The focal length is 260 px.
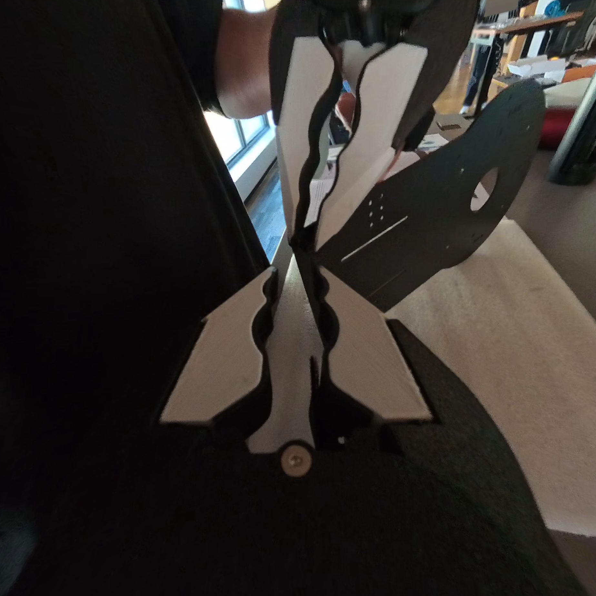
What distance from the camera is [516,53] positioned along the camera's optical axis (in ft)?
9.99

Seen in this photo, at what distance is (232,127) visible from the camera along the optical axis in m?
3.36

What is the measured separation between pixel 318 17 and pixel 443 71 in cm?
6.6

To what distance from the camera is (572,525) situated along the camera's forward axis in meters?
0.14

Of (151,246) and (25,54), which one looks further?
(151,246)

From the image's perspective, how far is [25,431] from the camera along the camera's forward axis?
0.438 ft

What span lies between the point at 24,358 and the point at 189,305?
9.9 cm

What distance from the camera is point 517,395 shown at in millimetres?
187

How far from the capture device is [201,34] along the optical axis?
0.27m

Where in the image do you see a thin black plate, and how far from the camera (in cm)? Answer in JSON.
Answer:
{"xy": [441, 204], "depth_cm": 19.9}

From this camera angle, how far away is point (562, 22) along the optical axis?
247.8 centimetres

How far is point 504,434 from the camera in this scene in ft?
0.57

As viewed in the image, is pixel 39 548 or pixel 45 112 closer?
pixel 39 548

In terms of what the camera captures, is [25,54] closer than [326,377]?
No

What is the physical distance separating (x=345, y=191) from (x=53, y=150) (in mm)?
151

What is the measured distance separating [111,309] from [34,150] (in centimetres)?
8.7

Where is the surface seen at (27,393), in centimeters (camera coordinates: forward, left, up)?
(13.1, 13.5, -4.8)

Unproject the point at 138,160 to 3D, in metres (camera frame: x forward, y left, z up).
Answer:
(0.171, 0.106, 0.091)
